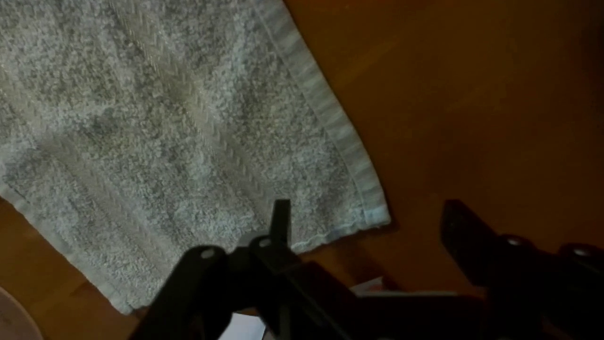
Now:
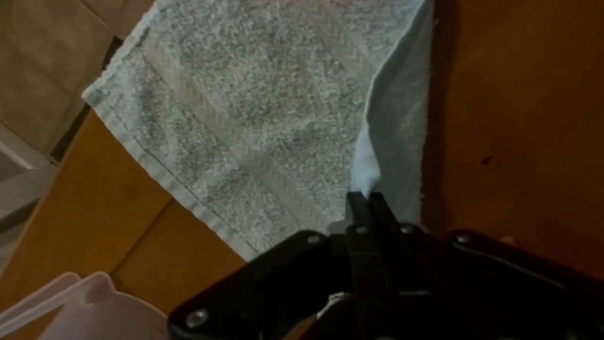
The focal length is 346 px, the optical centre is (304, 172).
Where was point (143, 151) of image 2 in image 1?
out of view
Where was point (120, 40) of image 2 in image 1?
out of view
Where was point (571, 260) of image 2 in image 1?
hidden
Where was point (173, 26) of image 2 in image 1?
out of view
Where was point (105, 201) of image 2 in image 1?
out of view
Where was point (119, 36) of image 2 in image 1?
out of view
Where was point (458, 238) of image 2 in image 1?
on the gripper
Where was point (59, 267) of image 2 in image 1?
out of view
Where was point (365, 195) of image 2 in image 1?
moved
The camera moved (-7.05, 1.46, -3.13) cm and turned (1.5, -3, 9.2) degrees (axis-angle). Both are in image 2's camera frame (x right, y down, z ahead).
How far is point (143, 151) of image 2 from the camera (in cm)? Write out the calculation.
Same point in image 1: out of view, so can't triangulate
Depth by eye ≈ 24.9 cm
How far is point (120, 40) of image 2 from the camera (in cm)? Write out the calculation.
Same point in image 1: out of view, so can't triangulate
Depth by eye ≈ 114.9 cm
